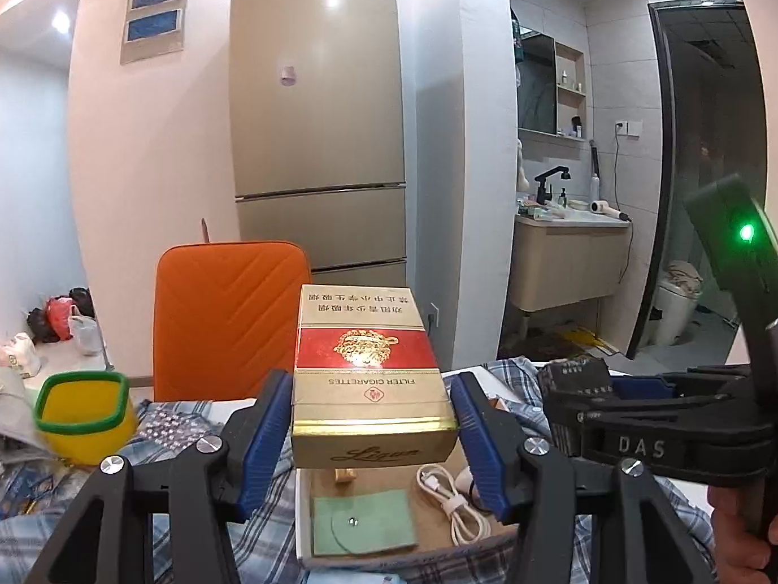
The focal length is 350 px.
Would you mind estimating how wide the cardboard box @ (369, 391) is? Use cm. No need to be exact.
5

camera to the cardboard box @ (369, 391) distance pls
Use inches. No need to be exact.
4

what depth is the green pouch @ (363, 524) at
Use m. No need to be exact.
0.27

